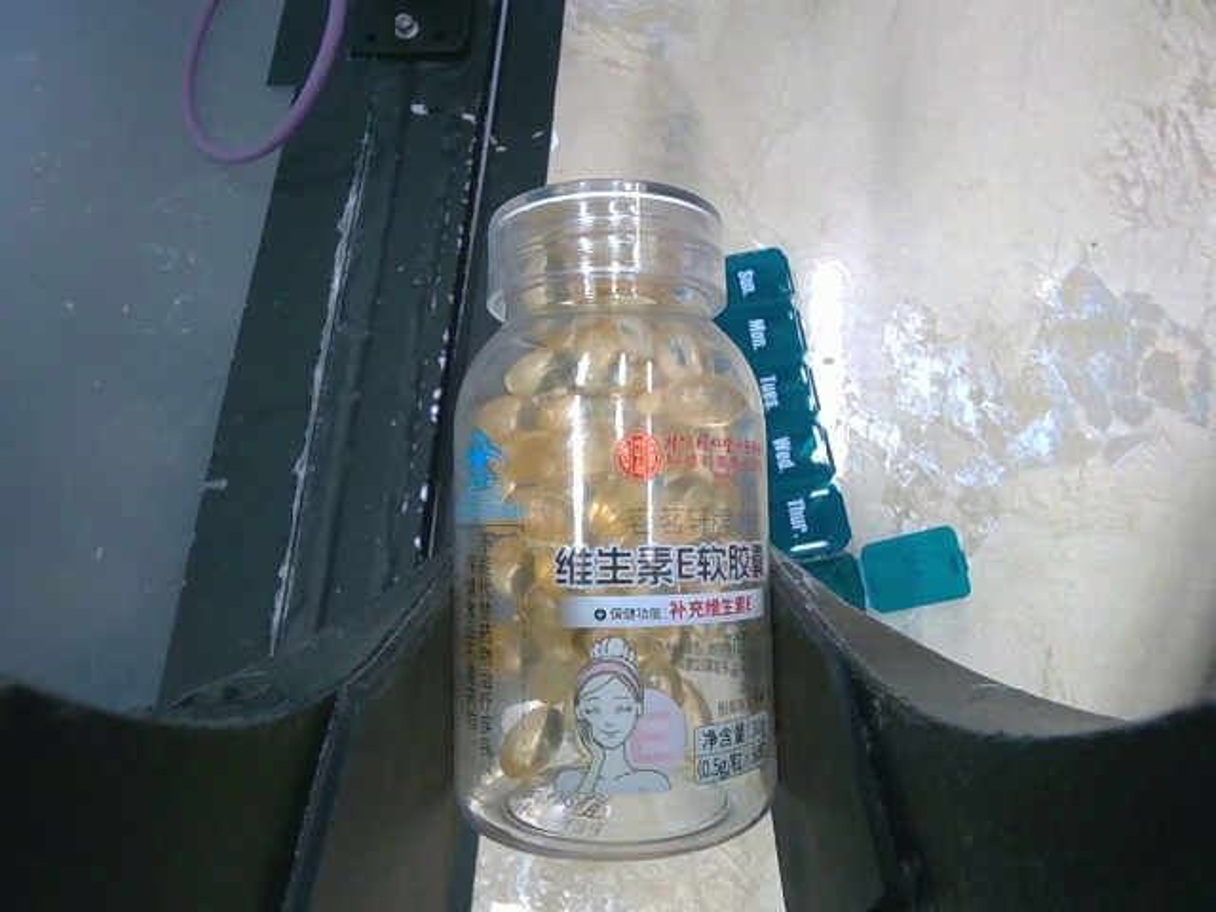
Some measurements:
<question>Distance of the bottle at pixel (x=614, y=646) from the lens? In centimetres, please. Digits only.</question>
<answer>9.7</answer>
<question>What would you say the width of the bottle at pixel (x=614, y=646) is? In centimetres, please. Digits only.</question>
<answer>4.6</answer>
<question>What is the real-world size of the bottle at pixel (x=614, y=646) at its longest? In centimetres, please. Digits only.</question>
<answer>9.4</answer>
